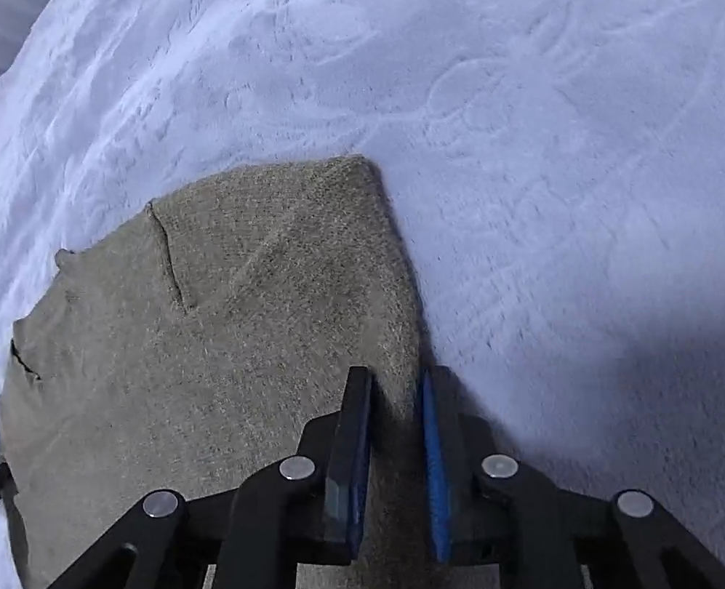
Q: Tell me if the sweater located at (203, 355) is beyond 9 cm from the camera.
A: yep
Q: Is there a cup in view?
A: No, there is no cup in view.
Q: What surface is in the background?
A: It is a soft, fuzzy, pale bluish-purple blanket or similar fabric.
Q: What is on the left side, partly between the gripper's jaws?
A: It is a greyish-brown knit garment.
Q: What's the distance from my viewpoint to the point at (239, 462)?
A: approx. 12.7 cm
